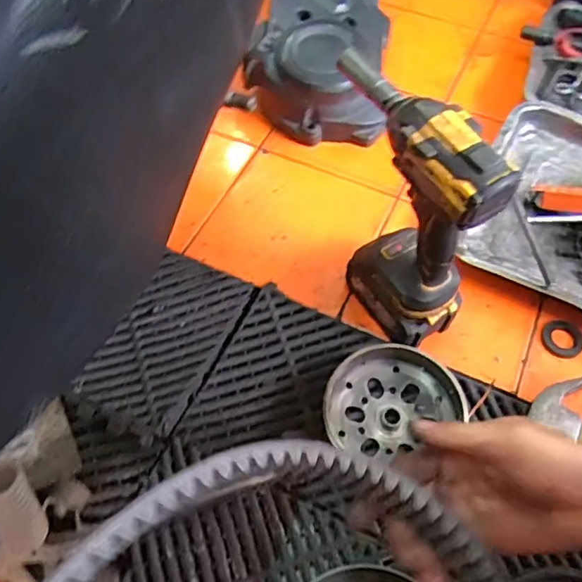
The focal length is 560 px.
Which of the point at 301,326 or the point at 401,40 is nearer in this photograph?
the point at 301,326

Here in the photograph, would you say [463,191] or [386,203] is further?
[386,203]

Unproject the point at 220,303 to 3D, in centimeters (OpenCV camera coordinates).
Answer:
(-7.8, 1.4, 62.6)

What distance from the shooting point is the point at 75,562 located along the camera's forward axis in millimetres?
207

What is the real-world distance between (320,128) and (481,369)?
0.376 m

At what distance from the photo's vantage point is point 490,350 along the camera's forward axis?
1.993 ft

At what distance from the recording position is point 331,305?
63.7 centimetres

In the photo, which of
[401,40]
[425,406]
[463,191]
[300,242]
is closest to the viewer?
[463,191]

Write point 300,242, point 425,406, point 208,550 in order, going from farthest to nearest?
point 300,242, point 425,406, point 208,550

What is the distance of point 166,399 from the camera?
1.835ft

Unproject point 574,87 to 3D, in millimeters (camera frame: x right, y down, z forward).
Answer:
(388, -278, 770)

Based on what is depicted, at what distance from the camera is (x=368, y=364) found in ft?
1.903

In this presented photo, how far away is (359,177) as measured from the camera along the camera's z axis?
728 mm

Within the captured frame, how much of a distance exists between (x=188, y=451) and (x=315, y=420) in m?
0.129

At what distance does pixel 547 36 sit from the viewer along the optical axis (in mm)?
818

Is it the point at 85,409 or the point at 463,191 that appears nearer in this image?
the point at 463,191

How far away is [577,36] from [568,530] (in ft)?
2.435

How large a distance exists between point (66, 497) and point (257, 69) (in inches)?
21.52

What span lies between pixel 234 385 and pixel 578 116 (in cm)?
56.0

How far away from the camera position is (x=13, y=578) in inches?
18.03

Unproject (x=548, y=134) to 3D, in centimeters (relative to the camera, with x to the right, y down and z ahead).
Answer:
(33.5, -20.3, 73.3)

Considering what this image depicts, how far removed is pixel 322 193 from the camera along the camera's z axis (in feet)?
2.309

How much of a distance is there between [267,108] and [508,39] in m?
0.412
